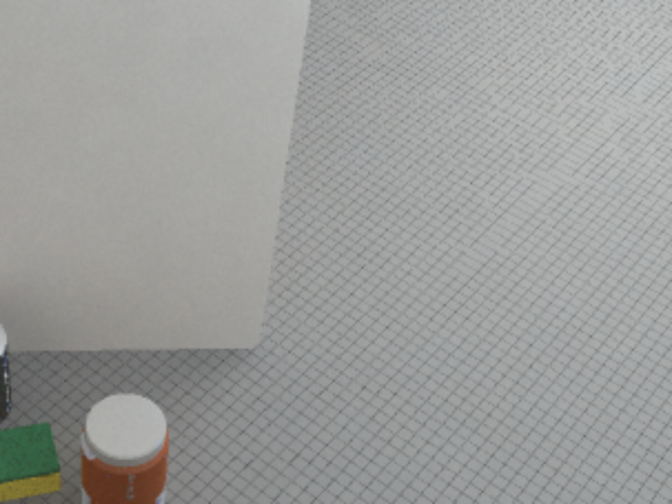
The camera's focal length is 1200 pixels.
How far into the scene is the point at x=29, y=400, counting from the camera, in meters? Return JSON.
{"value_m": 1.24}
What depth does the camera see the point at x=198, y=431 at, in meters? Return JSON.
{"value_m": 1.25}
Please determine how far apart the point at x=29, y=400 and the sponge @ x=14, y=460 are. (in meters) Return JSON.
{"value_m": 0.11}
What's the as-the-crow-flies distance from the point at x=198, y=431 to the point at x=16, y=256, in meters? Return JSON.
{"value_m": 0.26}
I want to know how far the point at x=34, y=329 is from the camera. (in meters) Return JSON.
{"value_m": 1.27}
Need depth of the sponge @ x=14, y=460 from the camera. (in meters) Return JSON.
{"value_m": 1.14}
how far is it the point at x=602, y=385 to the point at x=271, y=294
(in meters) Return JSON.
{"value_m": 0.39}
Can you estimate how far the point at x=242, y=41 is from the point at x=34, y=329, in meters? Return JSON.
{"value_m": 0.42}
